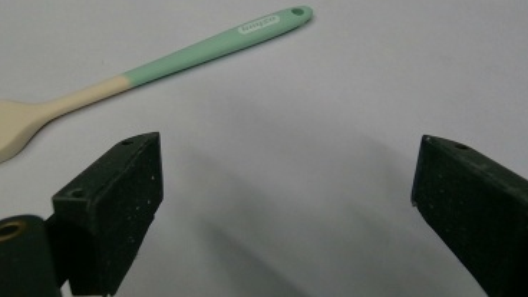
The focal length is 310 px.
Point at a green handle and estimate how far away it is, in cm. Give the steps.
Location: (257, 30)
Opposite edges: (129, 80), (312, 10)
Span in the image = √((312 - 129)² + (80 - 10)²) = 196 px
Actual span ≈ 10.6 cm
Distance from the camera = focal length × actual span / span in the image = 310 × 10.6 / 196 = 16.8 cm
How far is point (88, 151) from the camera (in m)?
0.138
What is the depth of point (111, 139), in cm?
14.1
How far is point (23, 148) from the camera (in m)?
0.140
